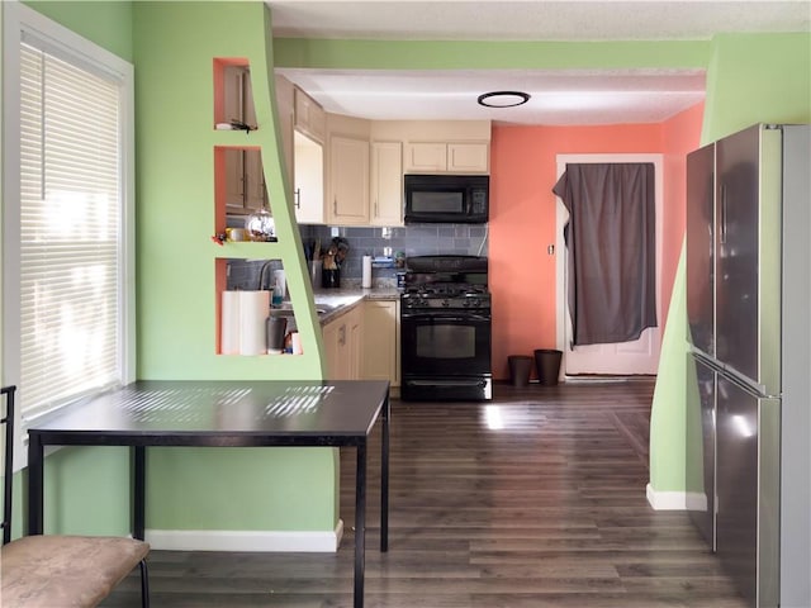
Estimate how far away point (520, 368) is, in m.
6.559
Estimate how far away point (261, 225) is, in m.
4.723
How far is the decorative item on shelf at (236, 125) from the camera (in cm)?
293.4
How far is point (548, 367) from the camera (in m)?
6.578
